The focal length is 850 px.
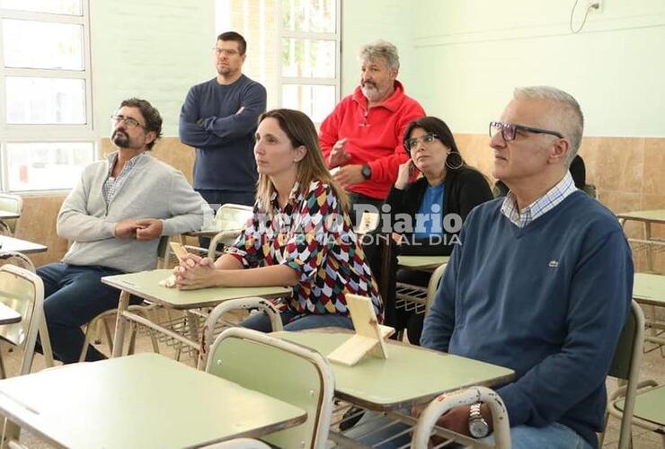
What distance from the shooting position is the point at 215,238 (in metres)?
3.97

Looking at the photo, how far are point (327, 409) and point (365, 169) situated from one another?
2.92 metres

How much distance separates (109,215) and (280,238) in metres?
1.17

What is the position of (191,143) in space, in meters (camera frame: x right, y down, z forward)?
(-0.91, -0.53, 5.51)

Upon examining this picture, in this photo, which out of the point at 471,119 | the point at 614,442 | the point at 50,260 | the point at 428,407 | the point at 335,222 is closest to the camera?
the point at 428,407

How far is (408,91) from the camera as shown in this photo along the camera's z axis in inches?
307

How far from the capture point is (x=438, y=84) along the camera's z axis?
7559mm

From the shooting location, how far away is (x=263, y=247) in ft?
10.5

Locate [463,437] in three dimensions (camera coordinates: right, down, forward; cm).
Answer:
(28, 46, 184)

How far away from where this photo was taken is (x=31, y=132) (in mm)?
5883

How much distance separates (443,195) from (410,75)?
4.13m

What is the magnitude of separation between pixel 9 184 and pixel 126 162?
229 cm

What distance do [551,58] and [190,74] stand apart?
2.74 metres

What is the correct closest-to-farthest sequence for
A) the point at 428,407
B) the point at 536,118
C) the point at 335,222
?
1. the point at 428,407
2. the point at 536,118
3. the point at 335,222

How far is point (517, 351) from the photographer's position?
204 cm

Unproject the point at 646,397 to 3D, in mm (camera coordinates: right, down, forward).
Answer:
(892, 491, 2414)

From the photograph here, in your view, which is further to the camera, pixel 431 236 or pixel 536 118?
pixel 431 236

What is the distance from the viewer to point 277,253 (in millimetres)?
3107

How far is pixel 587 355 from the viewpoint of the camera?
74.8 inches

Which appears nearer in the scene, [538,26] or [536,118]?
[536,118]

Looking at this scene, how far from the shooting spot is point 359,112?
4.84m

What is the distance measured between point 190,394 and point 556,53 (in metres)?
5.37

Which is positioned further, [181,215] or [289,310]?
[181,215]
